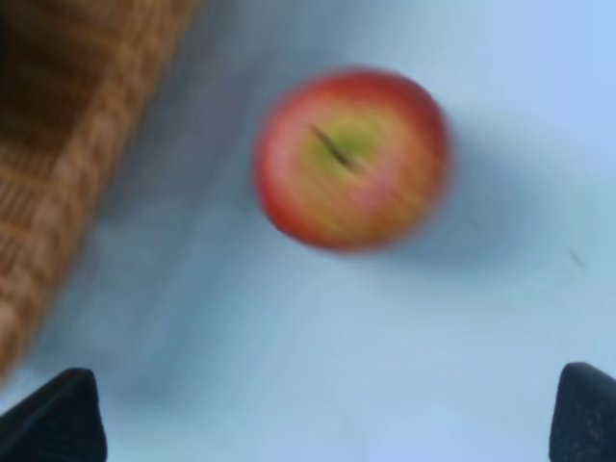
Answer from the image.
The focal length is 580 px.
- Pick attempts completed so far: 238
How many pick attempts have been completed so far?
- 238 pick attempts.
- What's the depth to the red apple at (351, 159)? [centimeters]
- 22.5 cm
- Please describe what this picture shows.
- A blurry view from above shows a red apple with a yellow-green centre on a pale bluish surface, with part of a brown woven basket at the left and dark gripper tips at the lower corners.
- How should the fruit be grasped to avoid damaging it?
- Gently, around its sides.
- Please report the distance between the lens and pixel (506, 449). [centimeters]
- 29.5 cm
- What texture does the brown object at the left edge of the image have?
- It has a woven, wicker-like texture.
